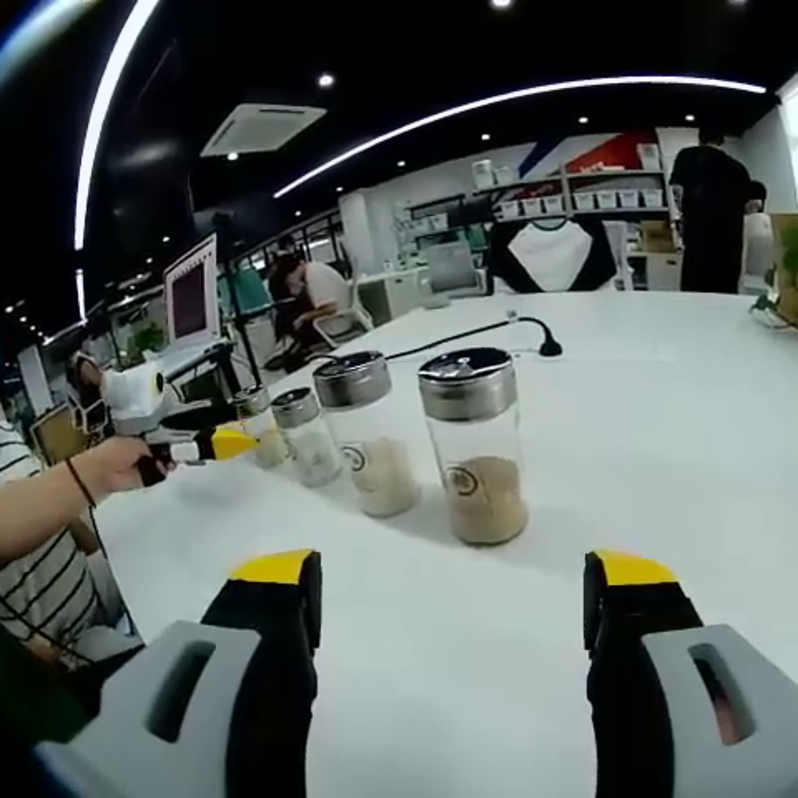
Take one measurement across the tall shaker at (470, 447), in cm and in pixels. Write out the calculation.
Physical span ≈ 4.8 cm
Opposite edges: (435, 450), (519, 443)
Span in pixels = sqrt((519 - 435)^2 + (450 - 443)^2) = 84 px
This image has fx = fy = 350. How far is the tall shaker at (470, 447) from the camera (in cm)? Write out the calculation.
Distance from the camera = focal length * physical span / span in pixels = 350 * 4.8 / 84 = 20.0 cm
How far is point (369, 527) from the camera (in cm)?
25.5
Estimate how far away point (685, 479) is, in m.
0.23
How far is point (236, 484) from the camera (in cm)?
33.7
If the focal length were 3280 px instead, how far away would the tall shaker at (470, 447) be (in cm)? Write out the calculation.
Distance from the camera = focal length * physical span / span in pixels = 3280 * 4.8 / 84 = 187.4 cm
